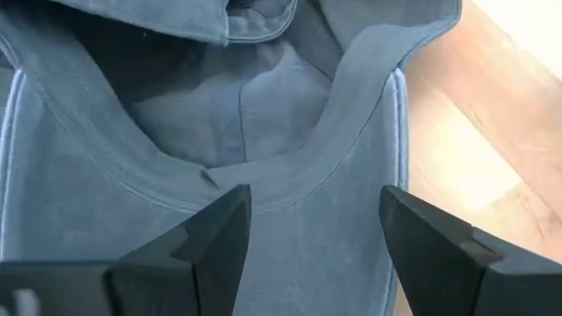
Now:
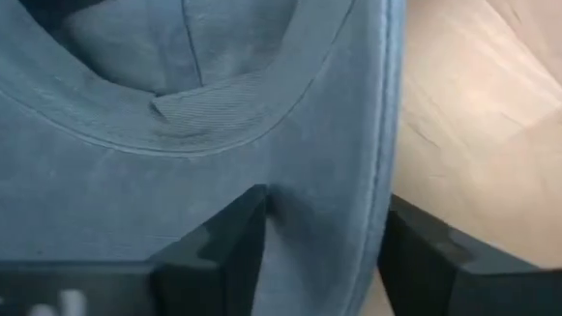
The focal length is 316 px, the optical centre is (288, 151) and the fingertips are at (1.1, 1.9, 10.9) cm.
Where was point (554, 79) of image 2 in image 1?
[510, 166]
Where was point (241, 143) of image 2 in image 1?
[278, 207]
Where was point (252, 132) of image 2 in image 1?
[288, 199]
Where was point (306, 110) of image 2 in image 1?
[335, 183]
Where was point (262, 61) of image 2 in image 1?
[294, 145]
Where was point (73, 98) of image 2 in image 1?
[142, 166]
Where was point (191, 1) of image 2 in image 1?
[244, 101]
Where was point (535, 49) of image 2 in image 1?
[495, 144]
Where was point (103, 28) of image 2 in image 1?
[169, 116]
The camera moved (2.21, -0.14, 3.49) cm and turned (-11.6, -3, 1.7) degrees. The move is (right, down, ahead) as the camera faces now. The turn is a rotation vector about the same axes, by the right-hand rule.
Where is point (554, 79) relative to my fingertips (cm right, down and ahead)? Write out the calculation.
Match in image 1: (510, 166)
Lens distortion: small
Without the rotation = (510, 166) rotated by (11.6, 3, -1.7) degrees = (538, 94)
Shift in x = 538 − 554 = -16 px
Pixels from centre = 538 − 288 = 250 px
Depth = (focal length × move right − pixels from centre × move ahead) ÷ shift = (316 × 2.21 − 250 × 3.49) ÷ (-16) = (698.36 − 872.5) ÷ (-16) = -174.14 ÷ (-16) = 10.9 cm
Right of the camera = (x − centre x) × depth ÷ focal length = (554 − 288) × 10.9 ÷ 316 = 9.2 cm
Down from the camera = (y − centre y) × depth ÷ focal length = (79 − 151) × 10.9 ÷ 316 = -2.5 cm
From the fingertips = (right, down, depth) − fingertips = (9.2, -2.5, 10.9) − (1.1, 1.9, 10.9) = (8.1, -4.4, 0.0) cm
Would closing now pinch that exact spot? no
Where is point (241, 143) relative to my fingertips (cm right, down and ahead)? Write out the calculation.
Match in image 1: (278, 207)
Lens distortion: small
Without the rotation = (278, 207) rotated by (11.6, 3, -1.7) degrees = (295, 142)
Shift in x = 295 − 241 = 54 px
Pixels from centre = 295 − 288 = 7 px
Depth = (focal length × move right − pixels from centre × move ahead) ÷ shift = (316 × 2.21 − 7 × 3.49) ÷ 54 = (698.36 − 24.43) ÷ 54 = 673.93 ÷ 54 = 12.5 cm
Right of the camera = (x − centre x) × depth ÷ focal length = (241 − 288) × 12.5 ÷ 316 = -1.9 cm
Down from the camera = (y − centre y) × depth ÷ focal length = (143 − 151) × 12.5 ÷ 316 = -0.3 cm
From the fingertips = (right, down, depth) − fingertips = (-1.9, -0.3, 12.5) − (1.1, 1.9, 10.9) = (-3.0, -2.2, 1.6) cm
Would closing now pinch that exact spot? no
